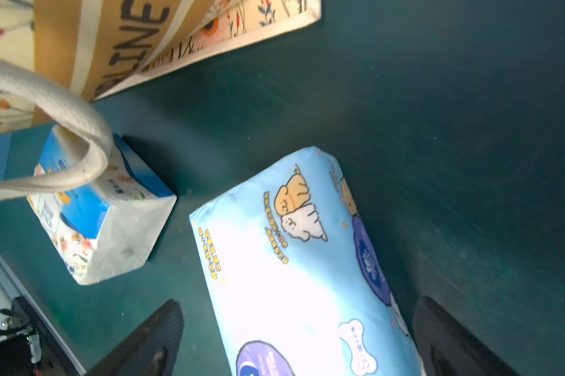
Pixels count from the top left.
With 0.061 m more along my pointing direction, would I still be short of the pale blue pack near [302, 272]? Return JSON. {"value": false}
